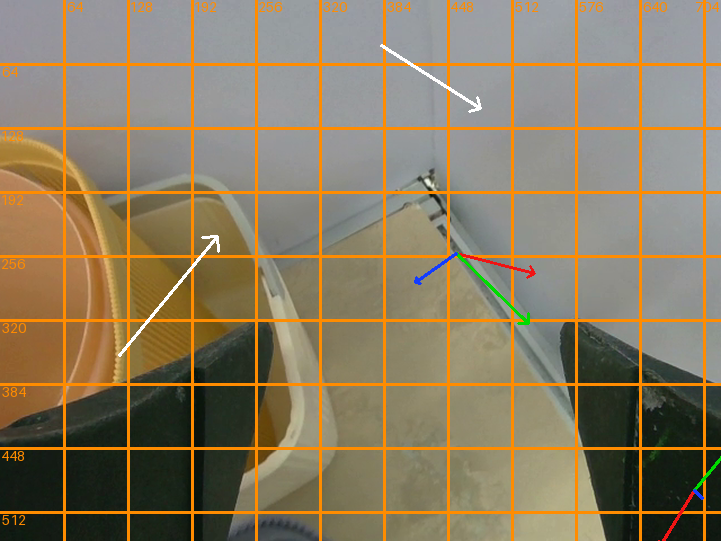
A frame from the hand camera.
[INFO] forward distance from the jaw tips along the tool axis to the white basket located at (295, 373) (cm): 7.5
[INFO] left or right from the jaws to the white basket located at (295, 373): left
